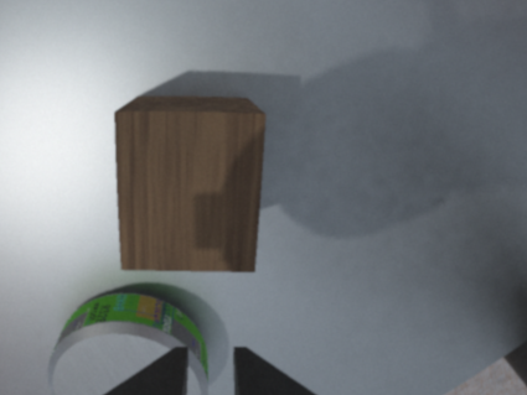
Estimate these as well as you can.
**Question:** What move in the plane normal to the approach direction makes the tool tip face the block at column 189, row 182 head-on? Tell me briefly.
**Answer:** 8mm left and 32mm up, roughly.

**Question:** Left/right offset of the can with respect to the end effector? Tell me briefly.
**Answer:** Maybe 42mm left.

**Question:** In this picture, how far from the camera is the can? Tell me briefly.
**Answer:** Looks like 207mm.

